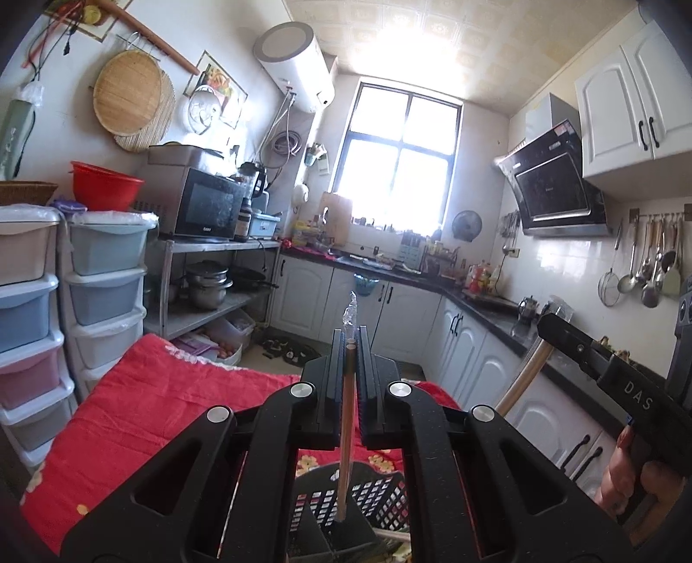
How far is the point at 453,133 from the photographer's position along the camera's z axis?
2364mm

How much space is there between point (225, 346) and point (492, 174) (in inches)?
107.38

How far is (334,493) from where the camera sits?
209 millimetres

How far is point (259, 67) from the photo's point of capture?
55.39 inches

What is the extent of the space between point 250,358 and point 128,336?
1051 mm

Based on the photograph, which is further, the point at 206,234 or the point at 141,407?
the point at 206,234

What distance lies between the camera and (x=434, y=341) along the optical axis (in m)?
1.806

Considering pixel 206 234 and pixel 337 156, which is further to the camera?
pixel 337 156

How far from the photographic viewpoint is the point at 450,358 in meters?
1.444

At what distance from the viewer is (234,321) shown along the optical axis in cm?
153.1

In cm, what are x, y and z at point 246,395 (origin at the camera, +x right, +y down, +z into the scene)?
(-20.3, 24.4, 48.2)

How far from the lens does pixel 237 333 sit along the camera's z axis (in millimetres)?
1446

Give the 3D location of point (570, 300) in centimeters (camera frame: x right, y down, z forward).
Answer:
(126.1, 13.7, 109.2)

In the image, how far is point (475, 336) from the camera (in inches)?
46.84

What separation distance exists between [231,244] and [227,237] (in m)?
0.073

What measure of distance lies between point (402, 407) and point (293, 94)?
2.201 meters

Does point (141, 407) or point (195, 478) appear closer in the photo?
point (195, 478)
